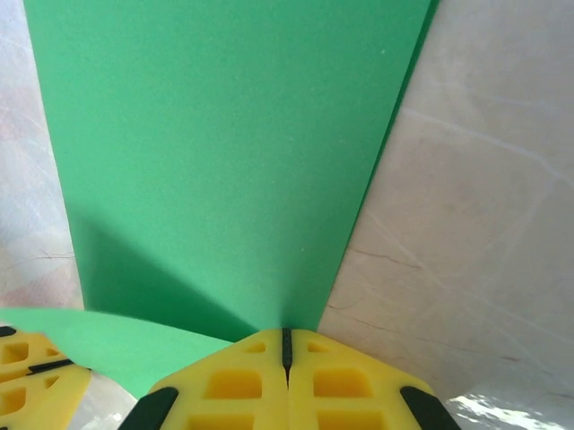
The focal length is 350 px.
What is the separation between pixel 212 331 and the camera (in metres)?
0.11

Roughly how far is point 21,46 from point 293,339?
116 mm

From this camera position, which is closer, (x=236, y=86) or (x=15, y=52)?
(x=236, y=86)

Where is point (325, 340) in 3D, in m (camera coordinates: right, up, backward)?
(0.010, -0.029, -0.082)

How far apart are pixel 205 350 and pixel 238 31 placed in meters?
0.10

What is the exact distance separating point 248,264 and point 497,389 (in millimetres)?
60

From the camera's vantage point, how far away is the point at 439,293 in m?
0.07

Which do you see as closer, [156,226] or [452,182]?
[452,182]

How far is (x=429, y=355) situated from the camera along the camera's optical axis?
74 mm

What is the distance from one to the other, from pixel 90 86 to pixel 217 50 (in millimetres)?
47

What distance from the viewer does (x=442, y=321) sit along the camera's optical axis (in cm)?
6.9

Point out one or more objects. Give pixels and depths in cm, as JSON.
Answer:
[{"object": "paper", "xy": [224, 134], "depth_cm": 7.9}]

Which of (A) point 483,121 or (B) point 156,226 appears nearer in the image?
(A) point 483,121

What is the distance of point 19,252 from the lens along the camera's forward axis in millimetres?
172

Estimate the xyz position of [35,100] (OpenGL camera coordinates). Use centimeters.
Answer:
(-8.0, 3.7, -11.3)

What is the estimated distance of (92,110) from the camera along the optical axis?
0.10 meters

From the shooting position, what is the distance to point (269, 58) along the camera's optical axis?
0.07 m

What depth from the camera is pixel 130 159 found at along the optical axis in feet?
0.33
